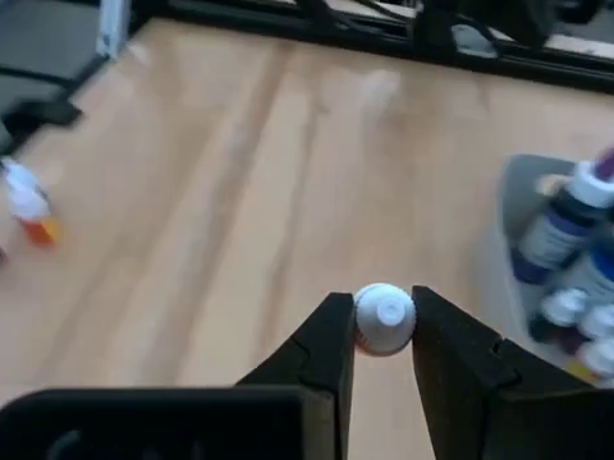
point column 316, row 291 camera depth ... 28 cm
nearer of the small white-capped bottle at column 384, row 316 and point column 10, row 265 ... The small white-capped bottle at column 384, row 316
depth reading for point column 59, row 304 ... 27 cm
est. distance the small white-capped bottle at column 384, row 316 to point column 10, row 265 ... 29 cm
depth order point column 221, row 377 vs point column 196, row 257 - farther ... Point column 196, row 257
